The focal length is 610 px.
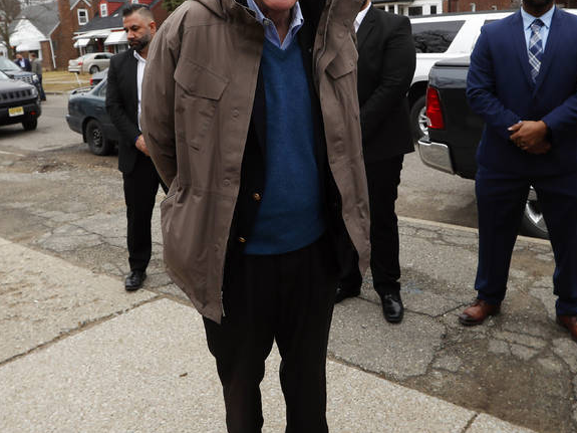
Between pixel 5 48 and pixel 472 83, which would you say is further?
pixel 5 48

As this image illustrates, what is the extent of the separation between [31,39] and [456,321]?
6482 centimetres

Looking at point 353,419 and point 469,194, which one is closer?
point 353,419

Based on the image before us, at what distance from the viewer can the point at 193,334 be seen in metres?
3.69

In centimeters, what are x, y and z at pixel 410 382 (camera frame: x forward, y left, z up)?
(309, -62, -83)

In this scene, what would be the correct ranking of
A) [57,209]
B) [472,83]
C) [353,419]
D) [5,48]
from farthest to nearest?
[5,48] > [57,209] > [472,83] > [353,419]

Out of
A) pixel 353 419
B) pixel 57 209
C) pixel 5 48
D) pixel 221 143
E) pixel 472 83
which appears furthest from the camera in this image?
pixel 5 48

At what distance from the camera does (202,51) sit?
1844mm

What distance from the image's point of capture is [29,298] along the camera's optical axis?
4385 mm

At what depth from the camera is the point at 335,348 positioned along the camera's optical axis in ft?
11.4

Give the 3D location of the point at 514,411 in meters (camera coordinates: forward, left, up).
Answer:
(2.80, -1.04, -0.89)

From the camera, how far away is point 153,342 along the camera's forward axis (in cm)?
362

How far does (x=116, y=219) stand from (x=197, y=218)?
15.8 feet

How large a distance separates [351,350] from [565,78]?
6.10 ft

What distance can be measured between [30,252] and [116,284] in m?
1.31

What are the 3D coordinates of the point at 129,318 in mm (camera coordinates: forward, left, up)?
(3953, 1007, -650)

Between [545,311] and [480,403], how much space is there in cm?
115

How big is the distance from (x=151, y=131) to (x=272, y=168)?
449 mm

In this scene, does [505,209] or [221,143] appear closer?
[221,143]

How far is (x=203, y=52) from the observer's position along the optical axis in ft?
6.05

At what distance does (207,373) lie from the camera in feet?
10.6

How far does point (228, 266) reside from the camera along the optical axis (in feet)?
6.53

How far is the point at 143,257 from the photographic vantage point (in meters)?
4.54
